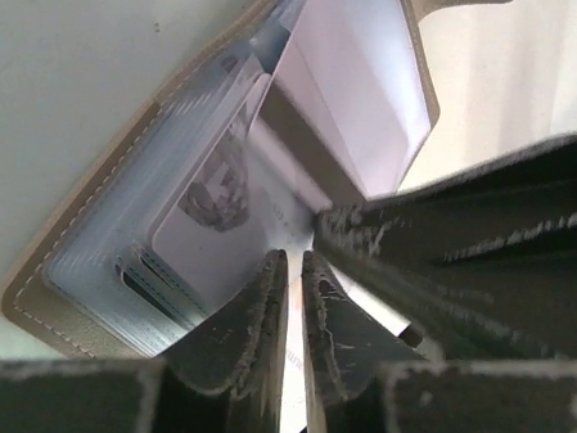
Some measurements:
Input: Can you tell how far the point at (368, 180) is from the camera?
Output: ~0.192 metres.
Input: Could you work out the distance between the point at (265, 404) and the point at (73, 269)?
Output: ~0.060 metres.
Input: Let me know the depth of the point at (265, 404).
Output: ~0.077 metres.
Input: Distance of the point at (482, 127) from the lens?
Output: ~0.294 metres.
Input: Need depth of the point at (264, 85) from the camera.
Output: ~0.138 metres.
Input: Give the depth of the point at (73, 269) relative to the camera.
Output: ~0.118 metres.
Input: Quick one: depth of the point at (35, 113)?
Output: ~0.115 metres.
